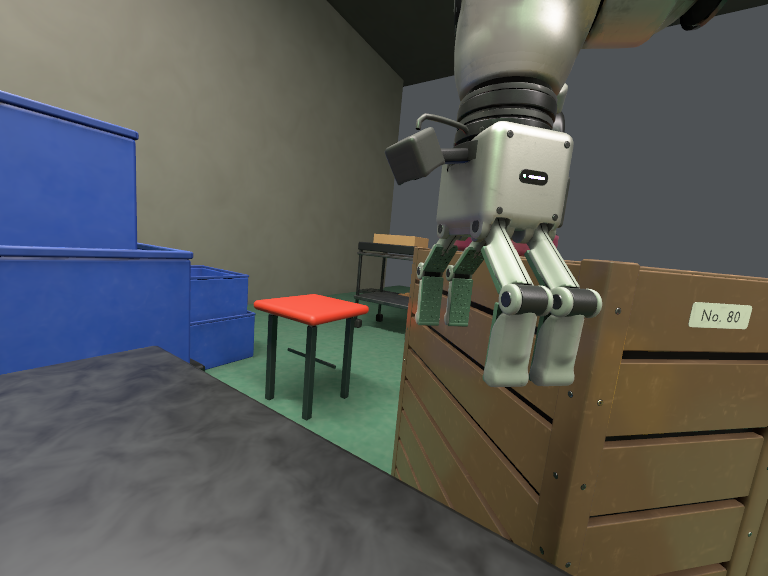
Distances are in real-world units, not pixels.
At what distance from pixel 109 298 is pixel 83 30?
3027 mm

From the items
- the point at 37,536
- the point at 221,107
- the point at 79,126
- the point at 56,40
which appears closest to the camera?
the point at 37,536

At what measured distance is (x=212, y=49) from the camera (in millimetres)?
3004

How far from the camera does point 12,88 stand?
203.6 cm

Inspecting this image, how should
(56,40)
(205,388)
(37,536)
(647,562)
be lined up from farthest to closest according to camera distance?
(56,40) > (205,388) > (647,562) > (37,536)

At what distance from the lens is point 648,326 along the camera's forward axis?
0.255 meters

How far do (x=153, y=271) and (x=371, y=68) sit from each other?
5.599 metres

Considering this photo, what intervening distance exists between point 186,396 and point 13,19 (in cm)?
326.8

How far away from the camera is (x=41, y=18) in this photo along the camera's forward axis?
2094mm

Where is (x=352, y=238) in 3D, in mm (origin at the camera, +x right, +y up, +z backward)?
(-539, 848, -5243)

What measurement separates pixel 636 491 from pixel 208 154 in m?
3.808

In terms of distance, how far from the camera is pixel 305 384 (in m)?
1.442

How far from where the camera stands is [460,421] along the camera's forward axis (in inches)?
17.94

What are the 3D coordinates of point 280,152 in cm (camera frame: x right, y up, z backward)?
(-128.9, 168.8, -381.4)

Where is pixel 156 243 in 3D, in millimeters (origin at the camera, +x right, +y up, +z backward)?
(-2120, 415, -2852)

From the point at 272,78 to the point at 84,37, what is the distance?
5.579ft

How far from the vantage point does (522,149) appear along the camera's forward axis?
0.175 metres

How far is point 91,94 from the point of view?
92.53 inches

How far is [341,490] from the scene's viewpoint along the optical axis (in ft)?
0.958

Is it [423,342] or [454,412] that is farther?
[423,342]

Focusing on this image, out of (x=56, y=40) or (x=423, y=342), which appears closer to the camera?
(x=423, y=342)

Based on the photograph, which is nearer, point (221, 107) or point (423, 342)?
point (423, 342)

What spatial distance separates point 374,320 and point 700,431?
3.271m
